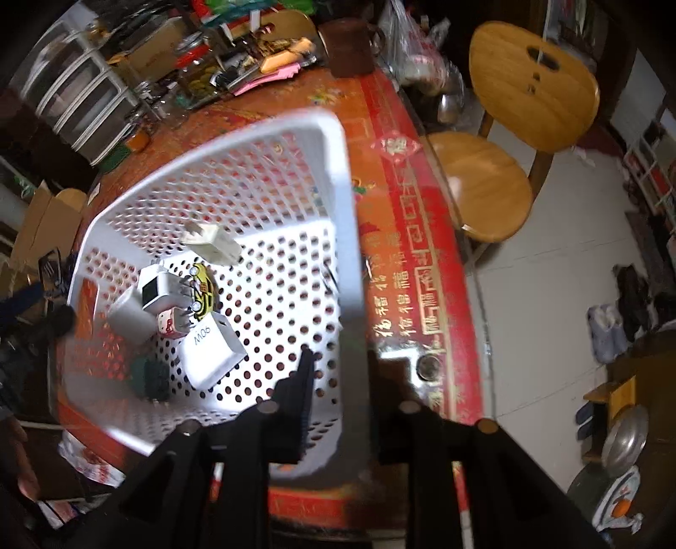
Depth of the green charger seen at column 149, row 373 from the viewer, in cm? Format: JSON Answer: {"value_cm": 22.7}
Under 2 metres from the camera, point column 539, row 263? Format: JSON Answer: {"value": true}
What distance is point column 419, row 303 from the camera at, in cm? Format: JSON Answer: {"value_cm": 23.1}
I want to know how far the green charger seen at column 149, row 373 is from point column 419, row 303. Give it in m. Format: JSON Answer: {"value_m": 0.297}
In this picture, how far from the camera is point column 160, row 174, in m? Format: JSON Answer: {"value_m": 0.172}
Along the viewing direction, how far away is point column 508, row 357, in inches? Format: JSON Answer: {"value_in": 33.4}
